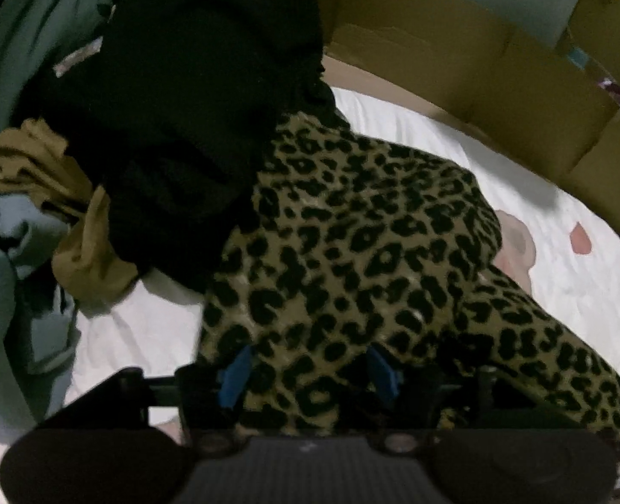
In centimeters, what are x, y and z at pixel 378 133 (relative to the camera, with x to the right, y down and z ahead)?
(9.1, -15.8, 40.0)

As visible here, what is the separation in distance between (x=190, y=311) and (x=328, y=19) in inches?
17.98

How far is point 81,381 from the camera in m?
0.21

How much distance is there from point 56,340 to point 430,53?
0.60m

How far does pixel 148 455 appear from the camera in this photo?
0.157ft

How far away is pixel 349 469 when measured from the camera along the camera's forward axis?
48 mm

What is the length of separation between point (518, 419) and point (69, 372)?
1.023ft

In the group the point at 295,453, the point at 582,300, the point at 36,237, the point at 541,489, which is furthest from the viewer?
the point at 582,300

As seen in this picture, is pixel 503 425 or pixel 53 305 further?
pixel 53 305

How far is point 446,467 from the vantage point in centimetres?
4.5

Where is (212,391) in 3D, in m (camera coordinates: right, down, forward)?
(-0.028, 0.040, 0.084)

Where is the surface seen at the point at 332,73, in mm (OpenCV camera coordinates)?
(36, -290, 460)

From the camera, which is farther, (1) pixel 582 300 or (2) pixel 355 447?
(1) pixel 582 300

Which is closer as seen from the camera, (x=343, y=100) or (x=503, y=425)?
(x=503, y=425)

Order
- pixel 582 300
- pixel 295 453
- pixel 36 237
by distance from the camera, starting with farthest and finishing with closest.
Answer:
pixel 582 300 → pixel 36 237 → pixel 295 453

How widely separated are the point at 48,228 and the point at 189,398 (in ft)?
0.80

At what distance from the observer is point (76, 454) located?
0.04 m

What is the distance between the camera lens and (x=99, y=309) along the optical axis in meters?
0.24

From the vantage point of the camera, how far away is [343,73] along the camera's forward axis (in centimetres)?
46.5

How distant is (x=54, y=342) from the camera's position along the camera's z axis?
0.20 meters

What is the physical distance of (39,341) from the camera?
192 millimetres

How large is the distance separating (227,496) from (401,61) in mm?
547

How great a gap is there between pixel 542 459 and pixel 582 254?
53.6cm
